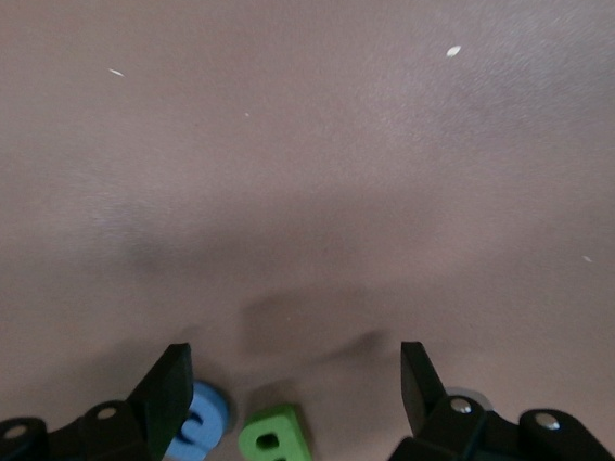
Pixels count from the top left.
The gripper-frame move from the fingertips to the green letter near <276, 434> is 1.0cm left, 4.1cm down and 1.0cm forward.
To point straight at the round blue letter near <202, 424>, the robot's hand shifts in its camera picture down.
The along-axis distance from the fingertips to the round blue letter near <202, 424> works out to 0.7cm.
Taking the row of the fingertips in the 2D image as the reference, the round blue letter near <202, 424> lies below it.
